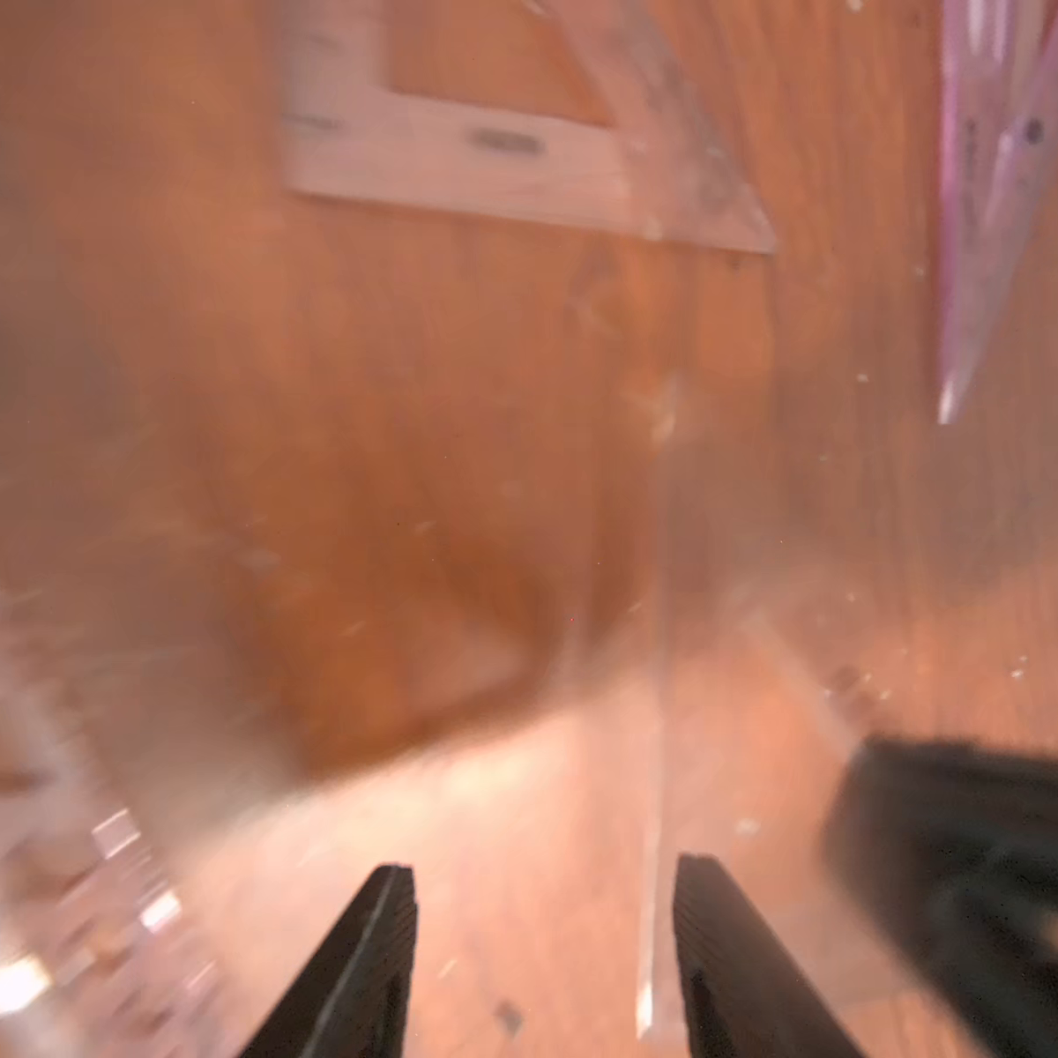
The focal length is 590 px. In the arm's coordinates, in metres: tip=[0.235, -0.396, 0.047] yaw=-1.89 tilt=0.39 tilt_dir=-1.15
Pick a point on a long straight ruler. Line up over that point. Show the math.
Long straight ruler: pixel (1018, 71)
Spot straight below the gripper: (508, 754)
Gap right in the picture ≈ 0.109 m
Gap up in the picture ≈ 0.131 m
Picture right, in the arm's axes = (cos(yaw), sin(yaw)) = (cos(-1.89), sin(-1.89)) = (-0.314, -0.949)
Picture up, in the arm's axes = (-sin(yaw), cos(yaw)) = (0.949, -0.314)
Move = gap right · picture right + gap up · picture up = 0.109 · (-0.314, -0.949) + 0.131 · (0.949, -0.314) = (0.090, -0.145) m
Target = tip + move = (0.235, -0.396) + (0.090, -0.145) = (0.325, -0.541) m
Distance to move = √(0.090² + (-0.145)²) = 0.171 m
Lined up before the move (within 0.02 m)? 0.171 ≥ 0.02, so no
